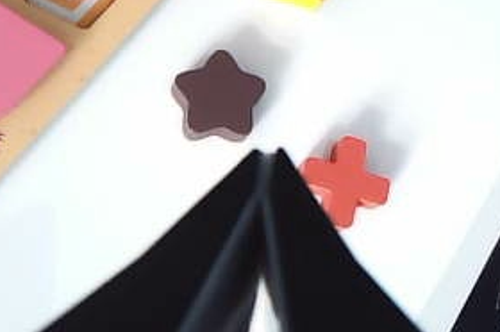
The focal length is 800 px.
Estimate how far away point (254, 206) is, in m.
0.118
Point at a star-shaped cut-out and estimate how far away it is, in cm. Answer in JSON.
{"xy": [216, 95], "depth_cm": 29.2}
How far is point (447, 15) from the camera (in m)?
0.348
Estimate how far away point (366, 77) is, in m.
0.326
